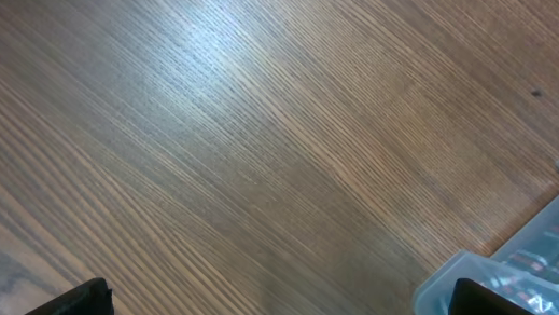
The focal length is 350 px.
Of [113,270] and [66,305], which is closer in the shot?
[66,305]

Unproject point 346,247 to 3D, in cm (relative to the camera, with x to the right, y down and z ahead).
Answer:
(5.6, 7.5, 28.8)

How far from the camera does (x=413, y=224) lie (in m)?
0.287

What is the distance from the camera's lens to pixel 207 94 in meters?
0.285

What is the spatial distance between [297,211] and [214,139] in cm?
9.0

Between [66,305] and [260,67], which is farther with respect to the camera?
[260,67]

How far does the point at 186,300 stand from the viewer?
291 millimetres

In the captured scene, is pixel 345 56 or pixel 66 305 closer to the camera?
pixel 66 305

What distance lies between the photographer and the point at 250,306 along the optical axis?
0.291 metres

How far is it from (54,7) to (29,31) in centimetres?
2.8

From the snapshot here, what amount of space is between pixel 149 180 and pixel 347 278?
0.184 m

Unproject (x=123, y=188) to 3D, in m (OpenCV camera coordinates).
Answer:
(-0.129, 0.025, 0.288)

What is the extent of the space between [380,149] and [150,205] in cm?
19.5

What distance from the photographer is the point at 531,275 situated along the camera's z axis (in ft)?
0.844

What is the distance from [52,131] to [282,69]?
0.638ft

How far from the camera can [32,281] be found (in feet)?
0.957

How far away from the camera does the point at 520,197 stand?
0.285 meters

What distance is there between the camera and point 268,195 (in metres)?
0.287

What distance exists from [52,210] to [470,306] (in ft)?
1.028

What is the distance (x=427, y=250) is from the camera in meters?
0.288

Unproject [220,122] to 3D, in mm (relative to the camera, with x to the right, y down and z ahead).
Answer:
(-48, -28, 286)
